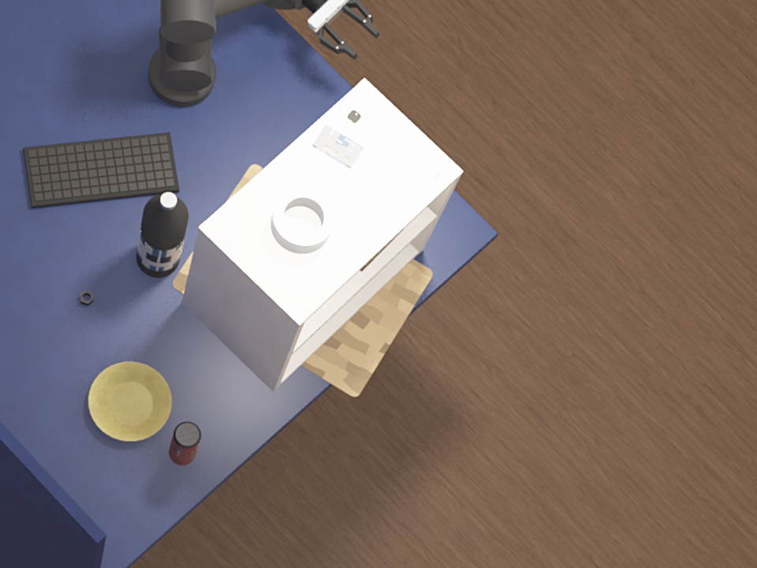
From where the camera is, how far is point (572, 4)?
5.610 m

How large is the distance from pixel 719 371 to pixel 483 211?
2.305 feet

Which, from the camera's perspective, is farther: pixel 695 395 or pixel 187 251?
pixel 695 395

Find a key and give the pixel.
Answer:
(352, 117)

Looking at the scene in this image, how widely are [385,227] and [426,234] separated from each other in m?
0.351

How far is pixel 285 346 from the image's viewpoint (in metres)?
4.065

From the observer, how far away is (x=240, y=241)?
155.87 inches

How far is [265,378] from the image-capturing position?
4.285 meters

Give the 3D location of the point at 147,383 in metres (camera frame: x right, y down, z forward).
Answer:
(-0.456, 0.197, 4.267)

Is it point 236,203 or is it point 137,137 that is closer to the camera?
point 236,203

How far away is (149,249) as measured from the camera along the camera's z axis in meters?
4.224

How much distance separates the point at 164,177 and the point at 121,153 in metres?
0.100

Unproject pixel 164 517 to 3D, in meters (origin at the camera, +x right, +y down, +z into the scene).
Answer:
(-0.414, 0.451, 4.190)

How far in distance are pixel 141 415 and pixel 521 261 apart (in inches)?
55.18

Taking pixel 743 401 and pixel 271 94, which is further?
pixel 743 401

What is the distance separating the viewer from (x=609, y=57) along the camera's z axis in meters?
5.574

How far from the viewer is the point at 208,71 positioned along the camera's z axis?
4.378m

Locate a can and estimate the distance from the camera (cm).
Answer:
[184,443], 410.7 cm

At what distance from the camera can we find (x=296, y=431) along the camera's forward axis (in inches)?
200.81
